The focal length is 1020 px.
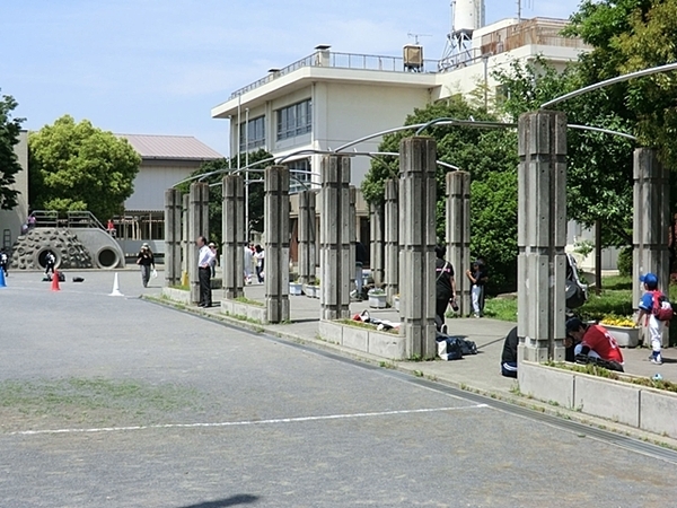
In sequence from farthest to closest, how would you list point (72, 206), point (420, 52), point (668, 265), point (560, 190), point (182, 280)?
point (72, 206)
point (420, 52)
point (182, 280)
point (668, 265)
point (560, 190)

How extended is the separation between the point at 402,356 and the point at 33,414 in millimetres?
6455

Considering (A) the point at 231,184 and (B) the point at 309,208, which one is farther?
(B) the point at 309,208

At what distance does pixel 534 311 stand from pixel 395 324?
4.92 meters

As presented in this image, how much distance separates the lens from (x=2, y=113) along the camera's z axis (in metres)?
70.9

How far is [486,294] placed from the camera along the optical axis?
35438 mm

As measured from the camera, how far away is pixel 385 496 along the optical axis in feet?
25.5

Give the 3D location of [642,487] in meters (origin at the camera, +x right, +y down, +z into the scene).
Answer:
(2.44, 1.87, 8.23)

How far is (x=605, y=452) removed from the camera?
9.57 m

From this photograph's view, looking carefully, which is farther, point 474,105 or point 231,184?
point 474,105

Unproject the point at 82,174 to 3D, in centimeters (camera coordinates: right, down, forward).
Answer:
(-1907, -594, 7644)

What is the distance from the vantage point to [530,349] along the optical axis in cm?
1312

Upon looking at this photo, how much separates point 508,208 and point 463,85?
25.4 metres

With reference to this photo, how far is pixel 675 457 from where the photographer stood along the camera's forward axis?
934 cm

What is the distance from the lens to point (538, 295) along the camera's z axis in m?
13.1

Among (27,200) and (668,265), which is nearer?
(668,265)

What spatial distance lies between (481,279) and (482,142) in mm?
20129

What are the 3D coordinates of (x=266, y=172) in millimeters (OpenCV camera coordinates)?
(-1624, -1854, 23219)

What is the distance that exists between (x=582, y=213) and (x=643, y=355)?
1192 cm

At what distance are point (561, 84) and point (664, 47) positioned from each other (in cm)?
920

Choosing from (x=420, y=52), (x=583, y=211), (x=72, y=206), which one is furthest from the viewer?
(x=72, y=206)

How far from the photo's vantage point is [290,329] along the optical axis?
848 inches

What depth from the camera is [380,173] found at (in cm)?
5338
